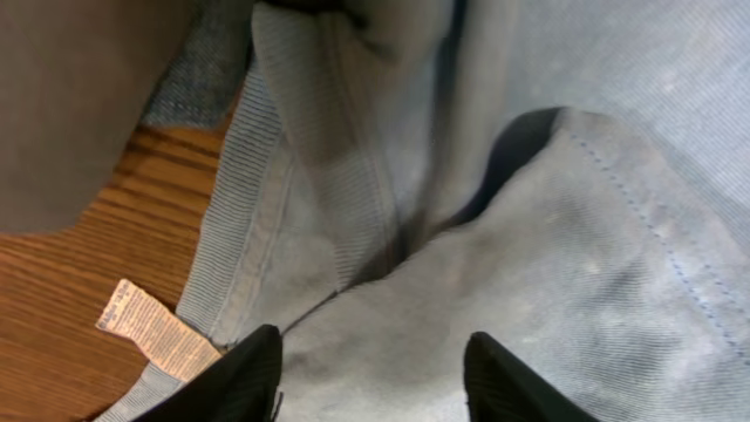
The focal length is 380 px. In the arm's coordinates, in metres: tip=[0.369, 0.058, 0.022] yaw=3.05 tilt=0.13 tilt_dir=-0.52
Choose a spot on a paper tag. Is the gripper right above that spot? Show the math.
Paper tag: pixel (136, 318)
Spot straight below the gripper: (383, 285)
Offset right in the image ≈ -0.092 m
Offset up in the image ≈ -0.024 m
Image right, in the arm's axes = (cos(yaw), sin(yaw)) = (cos(3.05), sin(3.05)) = (-0.996, 0.091)
Image up, in the arm's axes = (-sin(yaw), cos(yaw)) = (-0.091, -0.996)
Move = offset right × image right + offset up × image up = -0.092 × (-0.996, 0.091) + (-0.024) × (-0.091, -0.996) = (0.094, 0.016) m
New position = tip + move = (0.369, 0.058) + (0.094, 0.016) = (0.463, 0.074) m
Length of the move = √(0.094² + 0.016²) = 0.095 m
Lined up (within 0.02 m)? 0.095 ≥ 0.02, so no
